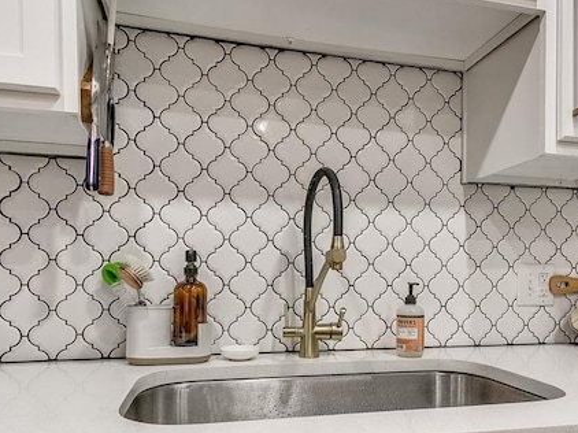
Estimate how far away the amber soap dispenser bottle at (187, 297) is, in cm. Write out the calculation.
Endpoints: (190, 248), (188, 345)
Real size ≈ 22.5 cm
Apparent size = √((190 − 188)² + (345 − 248)²) = 97 px
Focal length ≈ 520 px
Depth = focal length × real size ÷ apparent size = 520 × 22.5 ÷ 97 = 120.6 cm
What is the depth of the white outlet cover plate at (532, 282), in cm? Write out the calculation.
Endpoints: (534, 263), (534, 307)
Real size ≈ 12.9 cm
Apparent size = 307 − 263 = 44 px
Depth = focal length × real size ÷ apparent size = 520 × 12.9 ÷ 44 = 152.5 cm
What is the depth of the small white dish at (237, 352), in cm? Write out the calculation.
Endpoints: (220, 352), (258, 352)
Real size ≈ 8.9 cm
Apparent size = 258 − 220 = 38 px
Depth = focal length × real size ÷ apparent size = 520 × 8.9 ÷ 38 = 121.8 cm
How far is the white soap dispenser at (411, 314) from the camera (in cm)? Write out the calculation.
Endpoints: (410, 282), (410, 357)
Real size ≈ 18.9 cm
Apparent size = 357 − 282 = 75 px
Depth = focal length × real size ÷ apparent size = 520 × 18.9 ÷ 75 = 131.0 cm
